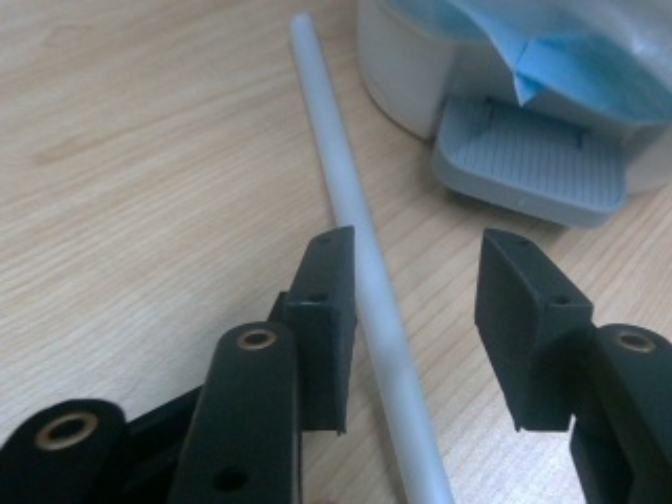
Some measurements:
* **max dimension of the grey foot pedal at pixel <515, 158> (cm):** 6.6
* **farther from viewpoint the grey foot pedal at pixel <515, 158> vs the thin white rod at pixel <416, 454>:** grey foot pedal
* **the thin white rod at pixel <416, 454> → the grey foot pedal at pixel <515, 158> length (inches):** 3.9
